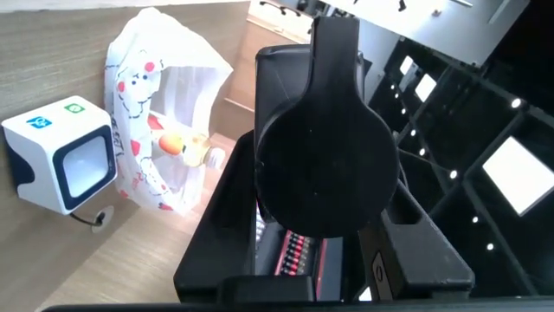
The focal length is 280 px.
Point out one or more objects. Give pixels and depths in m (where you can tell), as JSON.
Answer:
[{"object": "package", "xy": [286, 247]}, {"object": "scanner", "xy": [61, 165], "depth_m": 0.303}]

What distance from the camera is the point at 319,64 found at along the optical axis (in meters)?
0.068

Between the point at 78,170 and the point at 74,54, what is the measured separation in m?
0.135

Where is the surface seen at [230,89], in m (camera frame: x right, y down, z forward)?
(-0.163, -0.226, 0.988)

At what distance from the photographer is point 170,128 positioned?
487 mm

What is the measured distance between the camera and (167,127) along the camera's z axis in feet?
1.592

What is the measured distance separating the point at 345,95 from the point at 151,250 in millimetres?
661

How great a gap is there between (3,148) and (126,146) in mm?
129

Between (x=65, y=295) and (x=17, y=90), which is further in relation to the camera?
(x=65, y=295)

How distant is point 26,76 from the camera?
284 mm

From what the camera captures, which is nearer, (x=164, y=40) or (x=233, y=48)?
(x=164, y=40)

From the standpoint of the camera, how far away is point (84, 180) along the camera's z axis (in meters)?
0.346

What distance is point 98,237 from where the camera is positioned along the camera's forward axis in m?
0.556

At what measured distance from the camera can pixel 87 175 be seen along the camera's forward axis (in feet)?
1.140

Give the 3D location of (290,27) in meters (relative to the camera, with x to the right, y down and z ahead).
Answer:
(0.040, -0.398, 0.884)

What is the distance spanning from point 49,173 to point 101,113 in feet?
0.295

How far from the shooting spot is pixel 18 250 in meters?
0.375

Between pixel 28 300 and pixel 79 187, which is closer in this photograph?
pixel 79 187
